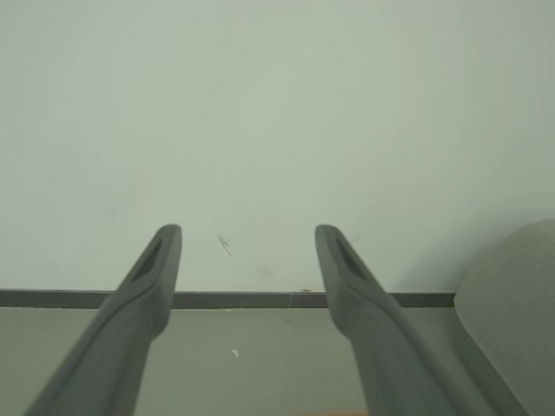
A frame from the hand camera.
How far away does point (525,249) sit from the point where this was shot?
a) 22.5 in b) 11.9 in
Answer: a)
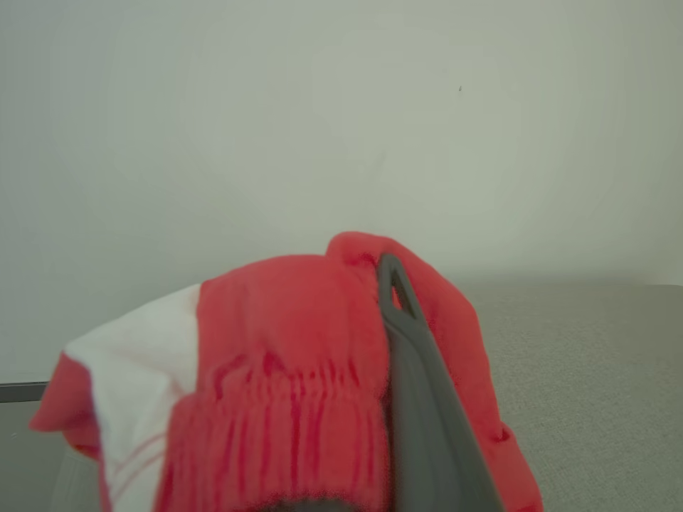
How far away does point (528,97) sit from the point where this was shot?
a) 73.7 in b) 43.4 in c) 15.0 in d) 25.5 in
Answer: c)
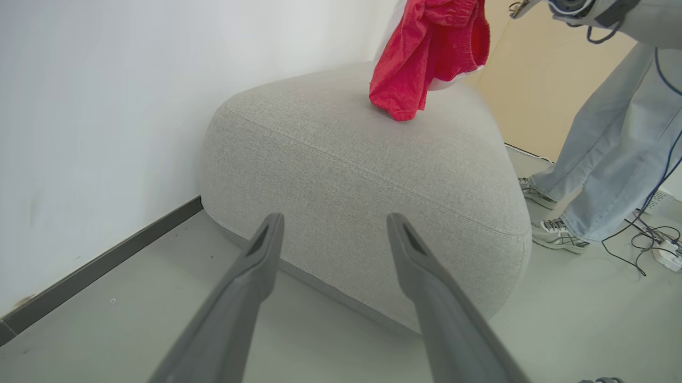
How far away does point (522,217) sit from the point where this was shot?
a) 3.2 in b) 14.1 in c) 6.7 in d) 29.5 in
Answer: b)
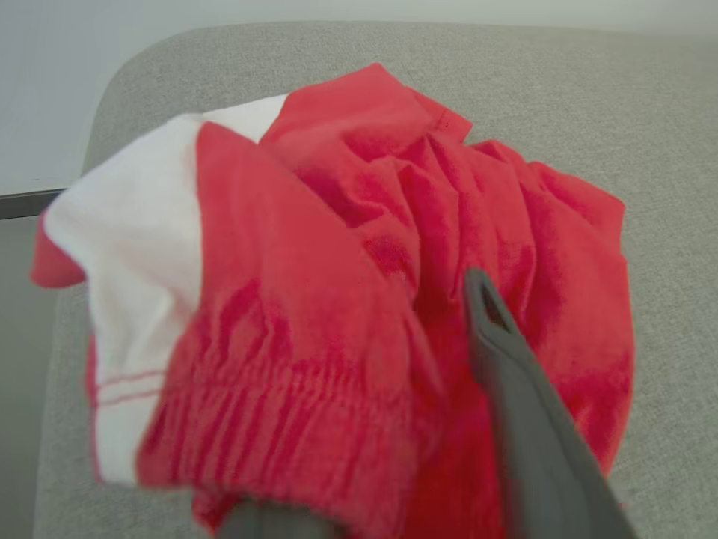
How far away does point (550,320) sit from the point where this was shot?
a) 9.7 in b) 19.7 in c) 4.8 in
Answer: c)
